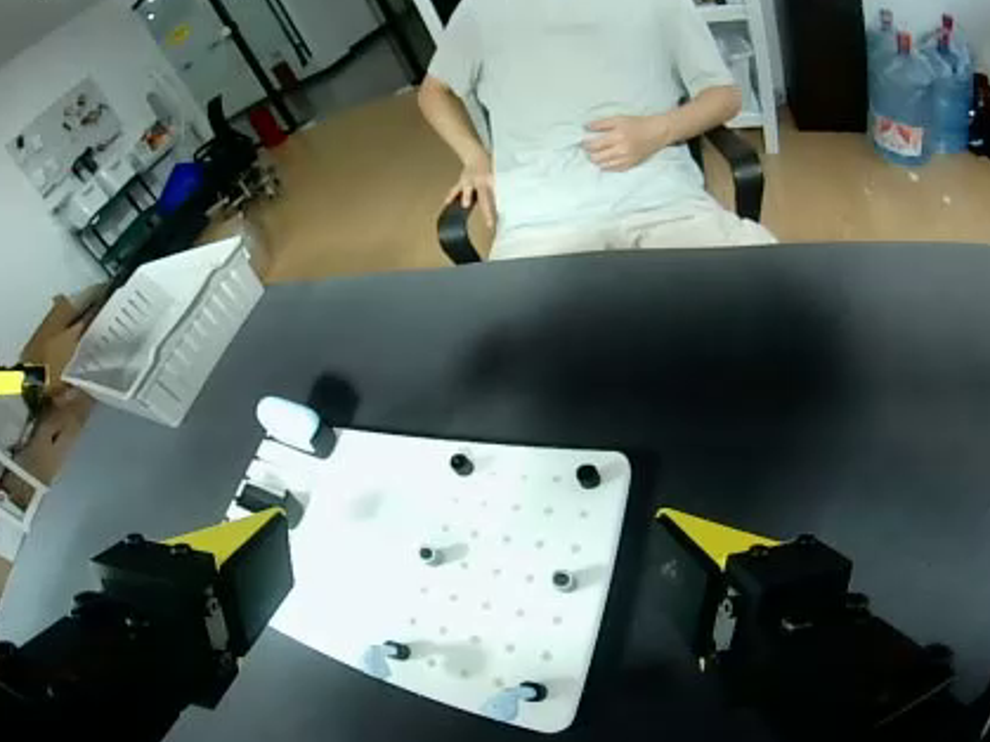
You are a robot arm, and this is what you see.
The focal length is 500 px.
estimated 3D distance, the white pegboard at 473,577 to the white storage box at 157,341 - 26 inches.
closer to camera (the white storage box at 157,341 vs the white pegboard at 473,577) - The white pegboard.
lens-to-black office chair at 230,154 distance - 122 inches.
